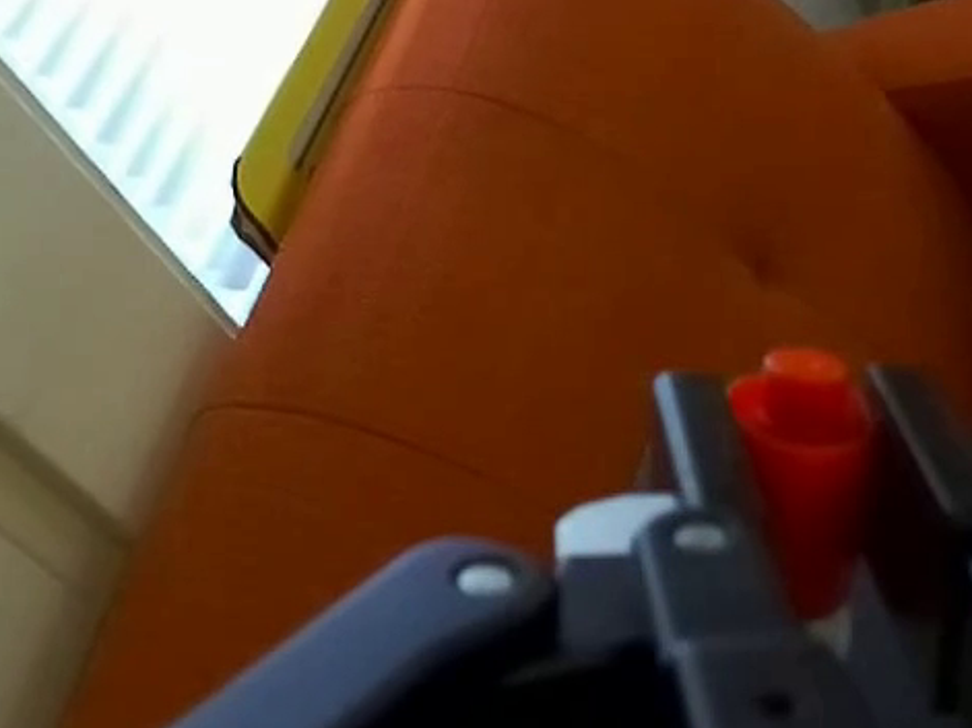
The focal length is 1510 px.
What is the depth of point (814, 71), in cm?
85.1
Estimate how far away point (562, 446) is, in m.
0.64
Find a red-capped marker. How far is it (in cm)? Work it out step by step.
Location: (801, 413)
Endpoints: (781, 348), (849, 580)
Span in the image = sqrt((849 - 781)^2 + (580 - 348)^2) = 242 px
Actual span ≈ 2.6 cm
Distance from the camera = focal length * actual span / span in the image = 1510 * 2.6 / 242 = 16.2 cm
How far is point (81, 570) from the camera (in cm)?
62.0
